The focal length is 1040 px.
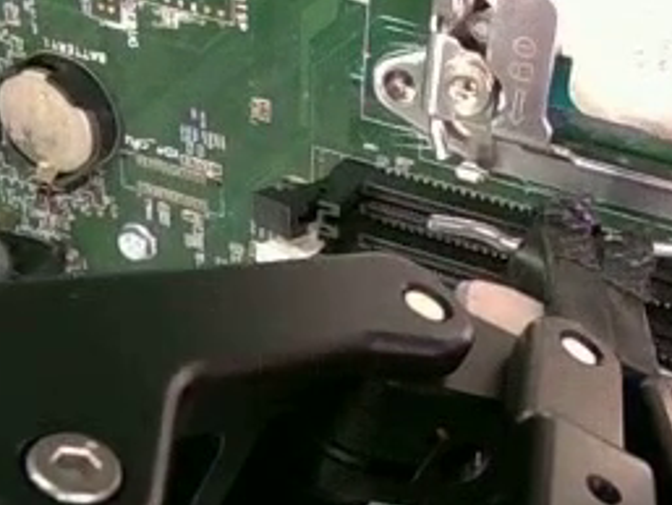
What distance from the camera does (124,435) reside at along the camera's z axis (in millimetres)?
78

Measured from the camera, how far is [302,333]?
98 millimetres

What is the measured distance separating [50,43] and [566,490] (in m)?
0.144

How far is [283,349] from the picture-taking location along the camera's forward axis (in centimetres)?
9.5

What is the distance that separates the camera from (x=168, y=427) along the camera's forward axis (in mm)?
81

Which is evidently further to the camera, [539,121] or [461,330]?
[539,121]

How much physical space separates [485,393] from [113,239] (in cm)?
12.3

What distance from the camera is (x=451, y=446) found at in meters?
0.110

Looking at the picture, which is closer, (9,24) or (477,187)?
(477,187)

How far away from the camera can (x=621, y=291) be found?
140 millimetres

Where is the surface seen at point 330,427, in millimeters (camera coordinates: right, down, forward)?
(0, 18, 107)

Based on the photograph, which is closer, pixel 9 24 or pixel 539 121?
pixel 539 121

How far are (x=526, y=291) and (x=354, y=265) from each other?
0.110ft

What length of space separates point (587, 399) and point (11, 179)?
0.488 feet

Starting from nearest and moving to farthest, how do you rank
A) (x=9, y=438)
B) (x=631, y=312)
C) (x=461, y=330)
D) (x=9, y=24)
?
1. (x=9, y=438)
2. (x=461, y=330)
3. (x=631, y=312)
4. (x=9, y=24)

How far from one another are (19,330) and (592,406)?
0.055 m

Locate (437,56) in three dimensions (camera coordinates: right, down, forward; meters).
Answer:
(0.016, -0.029, 0.159)

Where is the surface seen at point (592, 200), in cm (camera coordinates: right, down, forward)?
(4.1, -0.8, 16.2)

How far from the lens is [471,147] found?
0.164 m

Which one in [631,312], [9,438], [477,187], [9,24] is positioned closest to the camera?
[9,438]

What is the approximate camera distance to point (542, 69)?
0.149m

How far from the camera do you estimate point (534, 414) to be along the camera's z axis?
0.322 ft

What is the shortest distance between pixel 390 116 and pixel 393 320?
0.073 meters
